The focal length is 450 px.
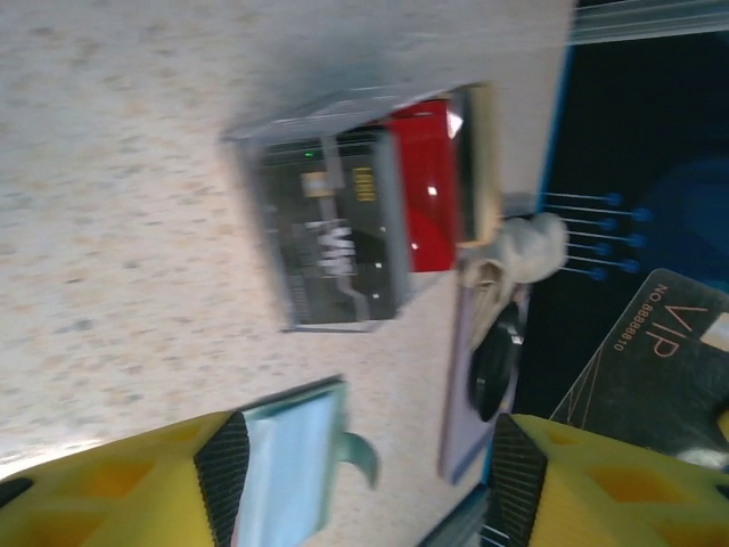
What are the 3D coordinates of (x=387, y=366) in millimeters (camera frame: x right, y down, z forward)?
(18, 73, 346)

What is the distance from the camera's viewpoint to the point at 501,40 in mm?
422

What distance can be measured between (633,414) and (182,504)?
0.14 meters

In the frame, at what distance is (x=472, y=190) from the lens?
243mm

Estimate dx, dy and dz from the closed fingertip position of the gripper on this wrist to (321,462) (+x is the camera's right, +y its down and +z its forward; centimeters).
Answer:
(-2.9, 8.8, 19.3)

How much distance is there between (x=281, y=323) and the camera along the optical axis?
0.24 m

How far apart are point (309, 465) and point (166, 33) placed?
23.9cm

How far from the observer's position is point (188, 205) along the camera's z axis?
0.592ft

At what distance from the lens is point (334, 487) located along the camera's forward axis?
1.024 feet

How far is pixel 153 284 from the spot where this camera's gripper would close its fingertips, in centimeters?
12.1

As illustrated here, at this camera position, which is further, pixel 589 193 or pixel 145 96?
pixel 589 193

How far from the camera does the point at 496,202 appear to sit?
25.5 centimetres

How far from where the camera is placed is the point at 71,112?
14.0 cm

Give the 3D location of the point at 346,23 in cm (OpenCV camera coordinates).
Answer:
(-1.0, -13.5, 23.9)

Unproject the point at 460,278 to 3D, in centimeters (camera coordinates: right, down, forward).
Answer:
(9.3, 0.6, 43.1)

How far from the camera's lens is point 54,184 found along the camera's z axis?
0.14 m

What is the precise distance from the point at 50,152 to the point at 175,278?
2.50 inches

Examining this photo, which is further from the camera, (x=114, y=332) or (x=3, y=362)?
(x=114, y=332)

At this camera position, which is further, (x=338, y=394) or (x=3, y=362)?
(x=338, y=394)

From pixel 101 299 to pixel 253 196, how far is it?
77 mm

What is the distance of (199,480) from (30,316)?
108 mm

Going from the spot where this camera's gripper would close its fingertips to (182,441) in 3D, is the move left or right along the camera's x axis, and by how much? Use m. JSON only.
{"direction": "left", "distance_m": 0.032}

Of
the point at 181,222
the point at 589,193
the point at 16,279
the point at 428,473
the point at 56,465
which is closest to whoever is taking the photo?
the point at 56,465

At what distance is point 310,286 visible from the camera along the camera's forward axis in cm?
21.7

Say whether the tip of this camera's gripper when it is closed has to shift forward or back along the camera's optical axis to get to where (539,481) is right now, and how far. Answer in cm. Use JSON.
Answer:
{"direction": "back", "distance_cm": 2.0}

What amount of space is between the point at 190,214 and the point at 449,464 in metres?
0.42

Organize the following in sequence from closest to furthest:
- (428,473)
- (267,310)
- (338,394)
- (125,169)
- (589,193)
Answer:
(125,169) → (267,310) → (338,394) → (428,473) → (589,193)
